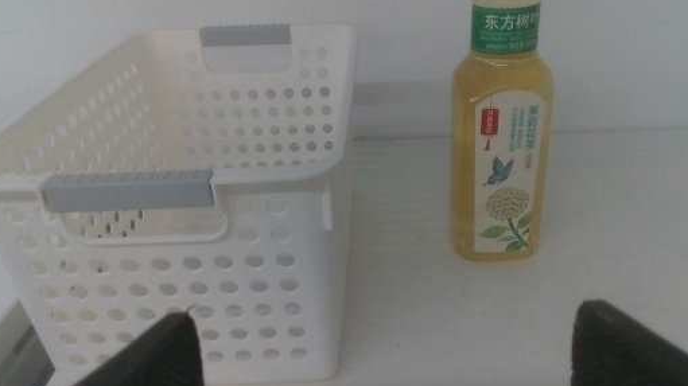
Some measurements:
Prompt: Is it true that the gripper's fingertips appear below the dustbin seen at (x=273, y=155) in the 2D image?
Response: yes

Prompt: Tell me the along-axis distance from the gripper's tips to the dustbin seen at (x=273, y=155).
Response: 41.2 cm

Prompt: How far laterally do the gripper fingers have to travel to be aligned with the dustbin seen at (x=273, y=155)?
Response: 8.5 cm to the left

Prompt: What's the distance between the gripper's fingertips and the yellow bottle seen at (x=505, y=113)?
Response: 27.8 cm

